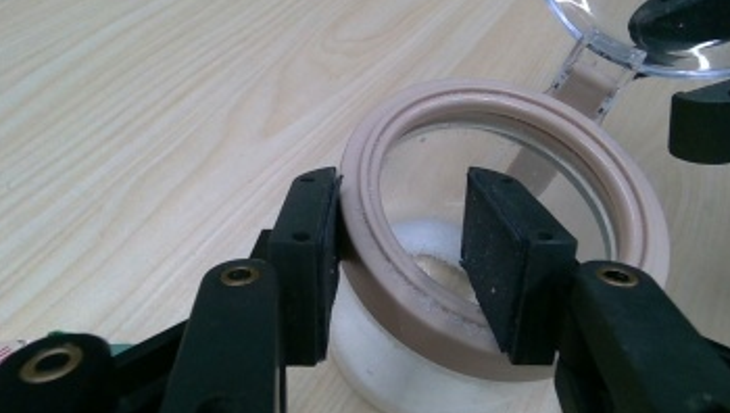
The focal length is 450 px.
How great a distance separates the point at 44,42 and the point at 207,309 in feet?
0.852

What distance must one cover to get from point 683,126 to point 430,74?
0.573ft

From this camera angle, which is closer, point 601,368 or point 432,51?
point 601,368

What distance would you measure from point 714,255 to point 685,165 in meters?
0.058

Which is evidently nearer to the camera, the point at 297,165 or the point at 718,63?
the point at 718,63

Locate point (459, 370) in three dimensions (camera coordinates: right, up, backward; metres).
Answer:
(0.018, -0.031, -0.087)

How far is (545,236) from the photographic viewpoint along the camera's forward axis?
0.254ft

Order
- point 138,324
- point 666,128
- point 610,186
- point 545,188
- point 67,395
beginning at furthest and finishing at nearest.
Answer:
point 666,128 → point 138,324 → point 545,188 → point 610,186 → point 67,395

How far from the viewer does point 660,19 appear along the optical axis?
0.411 feet

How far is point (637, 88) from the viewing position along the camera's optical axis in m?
0.284

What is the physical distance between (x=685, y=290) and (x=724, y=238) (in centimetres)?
4.6

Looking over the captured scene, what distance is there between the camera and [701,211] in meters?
0.234

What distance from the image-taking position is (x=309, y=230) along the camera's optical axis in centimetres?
8.0

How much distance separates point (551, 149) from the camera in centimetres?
11.9

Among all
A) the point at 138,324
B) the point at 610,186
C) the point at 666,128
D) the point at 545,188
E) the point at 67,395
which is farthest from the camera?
the point at 666,128

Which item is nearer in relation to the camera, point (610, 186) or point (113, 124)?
point (610, 186)

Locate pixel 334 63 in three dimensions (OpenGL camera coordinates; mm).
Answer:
(-17, 83, -263)

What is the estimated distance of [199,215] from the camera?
0.198 m

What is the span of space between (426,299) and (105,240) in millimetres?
155

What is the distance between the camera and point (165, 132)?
22.2 centimetres

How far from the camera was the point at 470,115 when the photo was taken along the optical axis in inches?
4.89

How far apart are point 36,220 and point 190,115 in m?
0.082

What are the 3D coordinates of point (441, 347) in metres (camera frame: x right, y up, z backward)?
(0.014, -0.027, -0.085)
